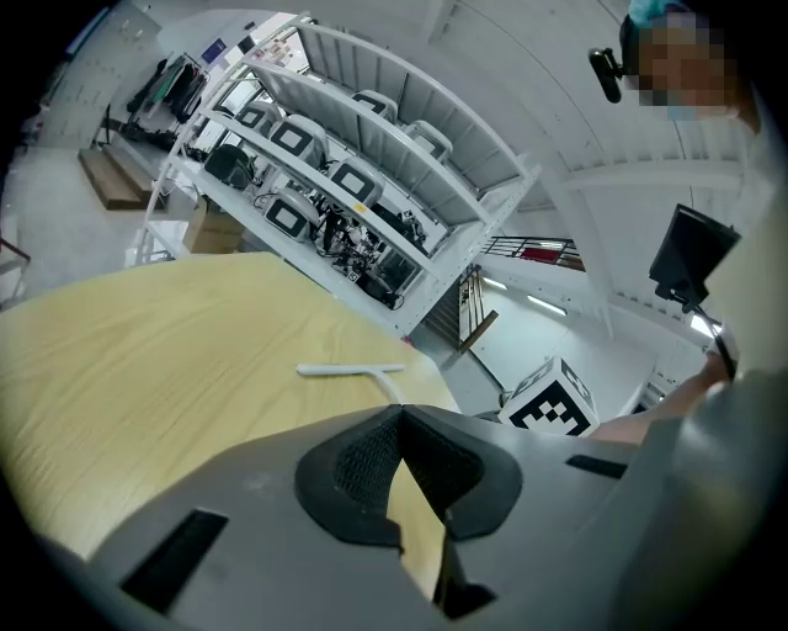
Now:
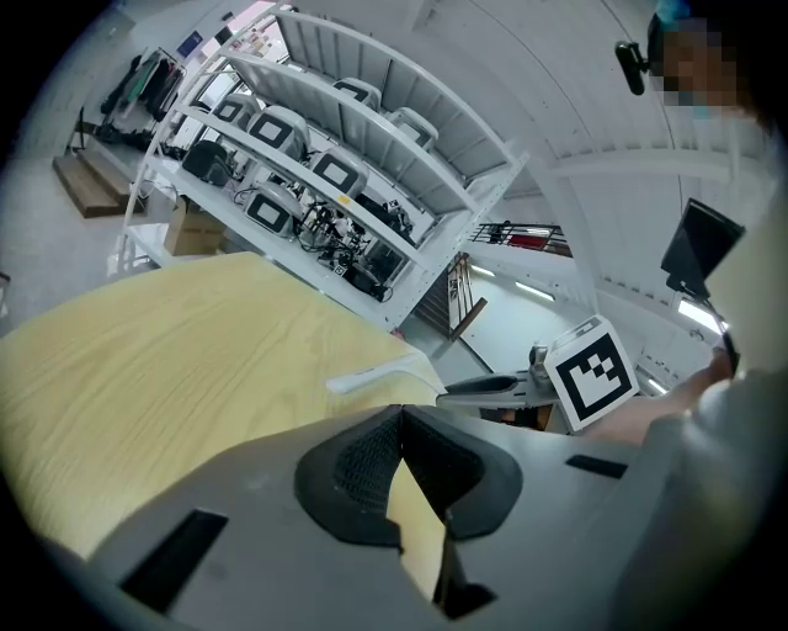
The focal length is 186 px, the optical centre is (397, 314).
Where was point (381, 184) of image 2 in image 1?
[396, 194]
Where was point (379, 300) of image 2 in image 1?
[390, 307]
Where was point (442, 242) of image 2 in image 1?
[454, 252]
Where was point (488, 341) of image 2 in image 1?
[498, 355]
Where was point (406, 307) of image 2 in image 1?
[417, 315]
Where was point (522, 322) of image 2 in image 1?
[533, 336]
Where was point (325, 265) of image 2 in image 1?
[339, 271]
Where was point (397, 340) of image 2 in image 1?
[405, 346]
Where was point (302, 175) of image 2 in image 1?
[320, 183]
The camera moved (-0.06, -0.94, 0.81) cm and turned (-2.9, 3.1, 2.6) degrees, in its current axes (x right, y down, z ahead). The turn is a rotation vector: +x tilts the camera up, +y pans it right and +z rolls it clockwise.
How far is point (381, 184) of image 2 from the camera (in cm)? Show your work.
Match in image 1: (396, 194)
Lens distortion: too large to triangulate
Depth by eye ~ 468.8 cm
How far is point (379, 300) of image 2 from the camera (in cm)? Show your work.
Match in image 1: (390, 307)
Lens distortion: small
Corrected for the turn = (390, 307) rotated by (2.9, -3.1, -2.6) degrees = (379, 298)
Parallax in y = 298 - 300 = -2 px, too small to triangulate
Depth by eye ~ 137.9 cm
